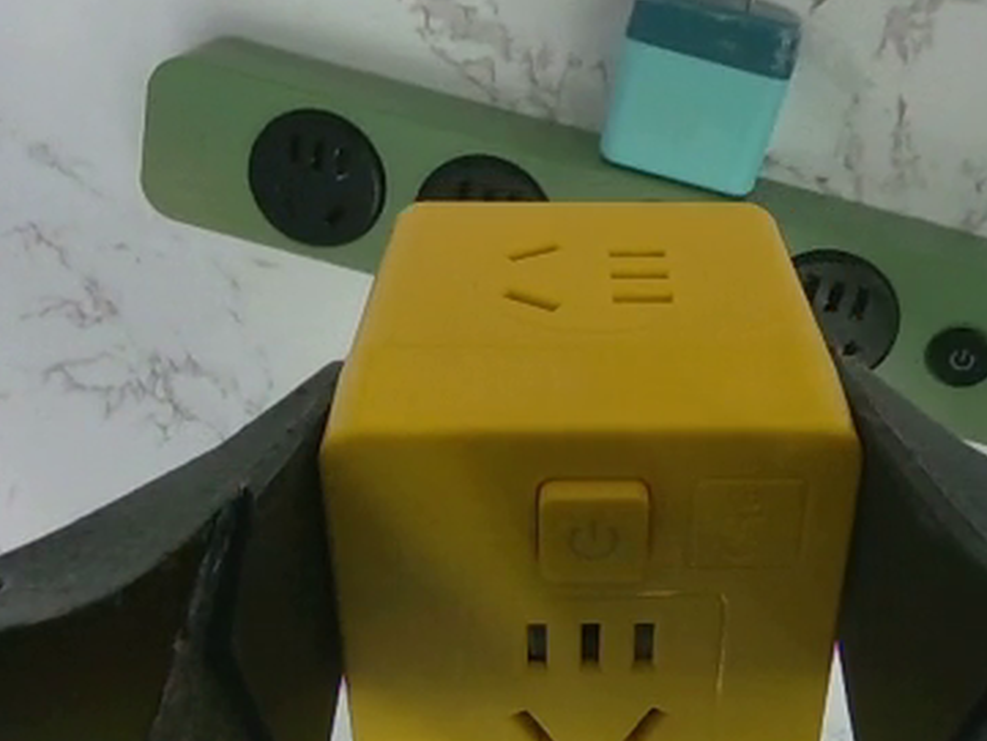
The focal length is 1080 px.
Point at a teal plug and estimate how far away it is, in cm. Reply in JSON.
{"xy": [706, 64], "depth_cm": 25.3}
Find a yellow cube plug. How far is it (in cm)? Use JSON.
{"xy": [589, 455], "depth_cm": 11.0}
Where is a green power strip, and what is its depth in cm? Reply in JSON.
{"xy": [299, 154], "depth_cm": 27.4}
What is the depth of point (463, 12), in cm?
28.5
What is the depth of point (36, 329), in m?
0.339
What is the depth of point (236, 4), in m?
0.293
